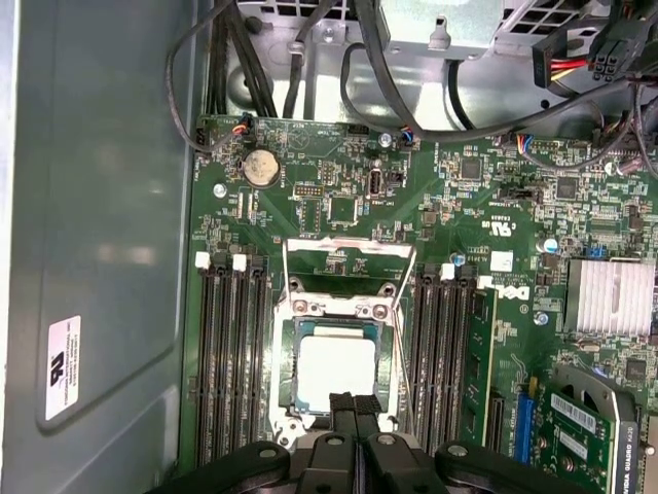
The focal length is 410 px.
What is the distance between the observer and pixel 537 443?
0.226m

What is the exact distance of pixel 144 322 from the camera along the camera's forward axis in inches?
7.48

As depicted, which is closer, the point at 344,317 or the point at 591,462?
the point at 591,462

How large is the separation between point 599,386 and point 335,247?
14.7 centimetres

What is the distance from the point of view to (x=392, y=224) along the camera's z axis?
23.9 centimetres

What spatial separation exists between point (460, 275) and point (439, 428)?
0.308 ft

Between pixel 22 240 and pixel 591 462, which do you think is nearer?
pixel 22 240

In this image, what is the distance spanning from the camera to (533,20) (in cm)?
22.7

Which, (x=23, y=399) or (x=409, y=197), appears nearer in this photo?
(x=23, y=399)

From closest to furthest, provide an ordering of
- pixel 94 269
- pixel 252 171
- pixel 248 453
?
pixel 248 453 → pixel 94 269 → pixel 252 171

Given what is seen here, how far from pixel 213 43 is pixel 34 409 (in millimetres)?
218

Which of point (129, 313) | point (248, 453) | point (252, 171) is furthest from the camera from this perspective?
point (252, 171)

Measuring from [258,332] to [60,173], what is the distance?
0.142 m

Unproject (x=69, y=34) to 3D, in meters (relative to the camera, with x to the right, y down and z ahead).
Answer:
(-0.079, -0.066, 0.122)

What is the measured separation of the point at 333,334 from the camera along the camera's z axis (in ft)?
0.768

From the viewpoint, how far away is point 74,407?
13.8 centimetres

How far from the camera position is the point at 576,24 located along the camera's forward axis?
0.721 ft

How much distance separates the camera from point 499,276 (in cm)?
24.1

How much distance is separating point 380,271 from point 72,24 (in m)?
0.179

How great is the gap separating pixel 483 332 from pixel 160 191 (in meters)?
0.183

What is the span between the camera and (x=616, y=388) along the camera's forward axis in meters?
0.180

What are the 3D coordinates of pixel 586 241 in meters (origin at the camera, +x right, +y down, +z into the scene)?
(0.154, -0.006, 0.241)

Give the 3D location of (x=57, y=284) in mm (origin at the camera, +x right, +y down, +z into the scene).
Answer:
(-84, 10, 124)
